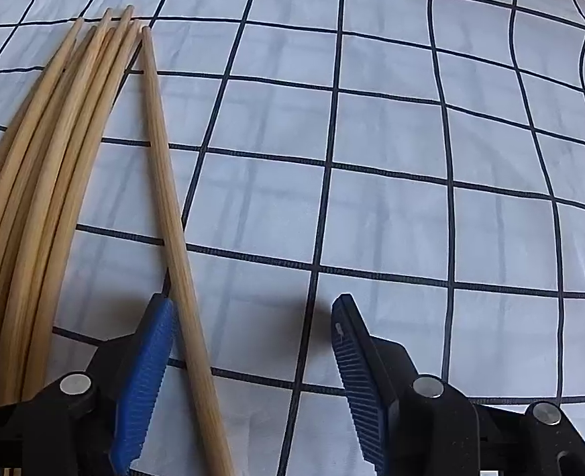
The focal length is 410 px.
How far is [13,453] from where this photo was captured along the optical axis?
59mm

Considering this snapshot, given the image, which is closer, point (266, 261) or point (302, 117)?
point (266, 261)

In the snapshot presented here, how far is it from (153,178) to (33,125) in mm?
65

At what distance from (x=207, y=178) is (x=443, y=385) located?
0.347 ft

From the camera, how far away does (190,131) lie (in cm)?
15.4

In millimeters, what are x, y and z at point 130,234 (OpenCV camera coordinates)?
(-56, -1, 136)

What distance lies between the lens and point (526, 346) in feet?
0.410

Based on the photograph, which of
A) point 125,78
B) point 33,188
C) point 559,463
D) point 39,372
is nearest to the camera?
point 559,463

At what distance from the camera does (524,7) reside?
169 mm

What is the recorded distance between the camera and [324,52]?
0.174 meters

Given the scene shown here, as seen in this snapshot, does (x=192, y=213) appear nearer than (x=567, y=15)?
Yes

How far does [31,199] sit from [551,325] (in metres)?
0.200

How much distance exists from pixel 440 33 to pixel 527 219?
104 mm

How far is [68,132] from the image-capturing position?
0.144 meters

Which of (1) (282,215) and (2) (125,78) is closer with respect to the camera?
(1) (282,215)

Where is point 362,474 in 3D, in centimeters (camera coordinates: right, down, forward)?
(2.3, 7.2, 11.0)

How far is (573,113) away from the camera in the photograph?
16.9 centimetres

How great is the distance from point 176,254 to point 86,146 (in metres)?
0.060

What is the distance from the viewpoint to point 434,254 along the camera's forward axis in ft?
0.451

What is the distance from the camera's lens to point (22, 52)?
0.568 feet

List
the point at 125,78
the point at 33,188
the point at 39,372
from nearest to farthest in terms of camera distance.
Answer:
the point at 39,372, the point at 33,188, the point at 125,78

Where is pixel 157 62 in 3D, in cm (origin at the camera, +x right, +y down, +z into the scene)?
(-6.0, -7.9, 16.8)

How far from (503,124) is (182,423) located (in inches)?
6.76
